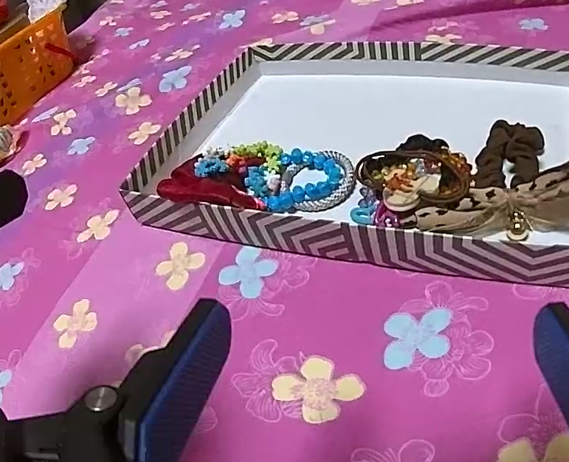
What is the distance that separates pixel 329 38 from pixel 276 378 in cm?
38.5

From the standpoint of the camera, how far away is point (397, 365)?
213mm

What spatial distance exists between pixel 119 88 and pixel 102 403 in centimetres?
55.6

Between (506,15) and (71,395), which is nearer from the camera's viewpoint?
(71,395)

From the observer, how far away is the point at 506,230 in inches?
9.58

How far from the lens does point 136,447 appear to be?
0.072 metres

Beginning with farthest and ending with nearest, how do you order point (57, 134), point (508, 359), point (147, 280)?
point (57, 134) → point (147, 280) → point (508, 359)

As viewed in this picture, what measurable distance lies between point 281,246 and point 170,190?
77mm

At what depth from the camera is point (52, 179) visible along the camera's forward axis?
0.439 metres

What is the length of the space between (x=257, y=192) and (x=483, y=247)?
0.521ft

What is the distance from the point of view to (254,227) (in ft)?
0.901

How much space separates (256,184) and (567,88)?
0.902 ft

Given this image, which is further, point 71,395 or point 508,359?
point 71,395

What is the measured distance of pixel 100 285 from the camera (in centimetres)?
30.9

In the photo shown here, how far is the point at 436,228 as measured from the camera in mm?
244

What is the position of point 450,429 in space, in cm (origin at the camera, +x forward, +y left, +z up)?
(18.2, -7.1, -9.3)

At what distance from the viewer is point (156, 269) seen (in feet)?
1.004

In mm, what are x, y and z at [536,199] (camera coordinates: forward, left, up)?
(229, -144, 16)

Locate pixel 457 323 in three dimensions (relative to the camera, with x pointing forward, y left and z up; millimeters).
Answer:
(218, -88, -50)

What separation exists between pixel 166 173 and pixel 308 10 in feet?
1.204

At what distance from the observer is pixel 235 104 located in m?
0.426

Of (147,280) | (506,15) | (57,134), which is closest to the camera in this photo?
(147,280)
